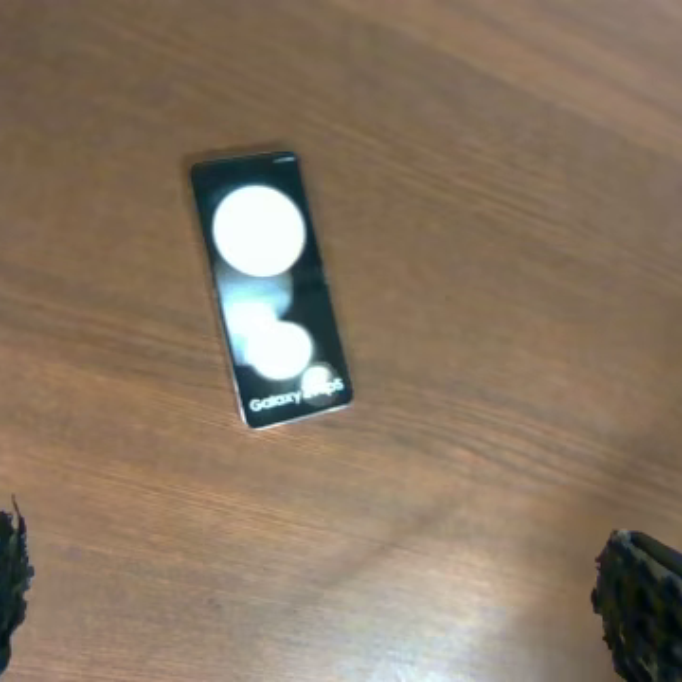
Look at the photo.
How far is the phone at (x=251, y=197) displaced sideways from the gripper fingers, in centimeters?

5 centimeters to the left

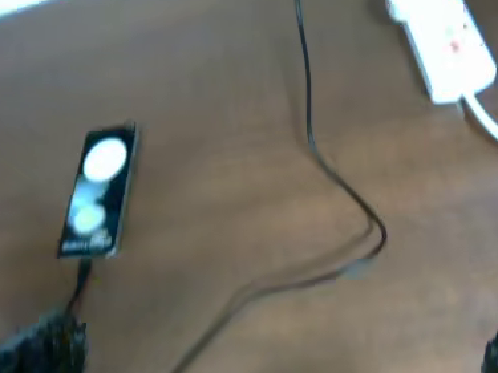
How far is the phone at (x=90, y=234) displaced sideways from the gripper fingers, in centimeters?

21 centimeters to the left

